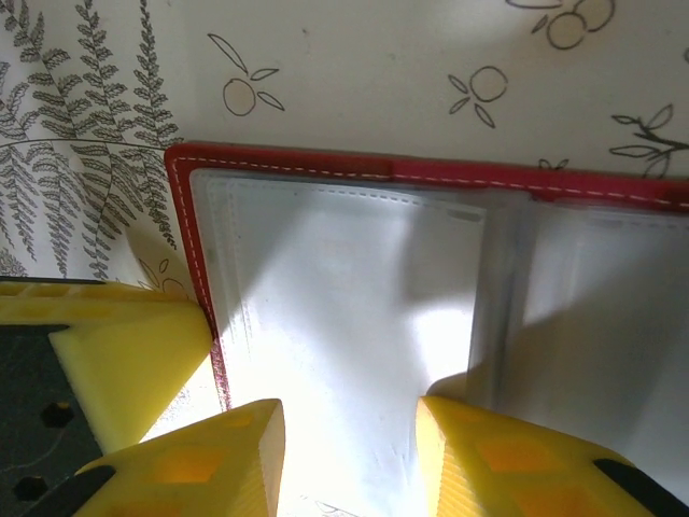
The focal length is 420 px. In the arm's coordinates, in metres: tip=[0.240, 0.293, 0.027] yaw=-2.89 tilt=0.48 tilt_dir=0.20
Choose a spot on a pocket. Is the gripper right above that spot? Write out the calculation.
Pocket: at (345, 280)
Spot straight below the gripper: (374, 386)
Gap right in the picture: about -0.007 m
Gap up in the picture: about 0.029 m
Picture right, in the arm's axes = (cos(yaw), sin(yaw)) = (cos(-2.89), sin(-2.89)) = (-0.969, -0.249)
Picture up, in the arm's axes = (-sin(yaw), cos(yaw)) = (0.249, -0.969)
Move = gap right * picture right + gap up * picture up = -0.007 * (-0.969, -0.249) + 0.029 * (0.249, -0.969) = (0.014, -0.026) m
Target = tip + move = (0.240, 0.293) + (0.014, -0.026) = (0.254, 0.267) m
Distance to move = sqrt(0.014^2 + (-0.026)^2) = 0.030 m
Lined up (within 0.02 m)? 0.030 >= 0.02, so no
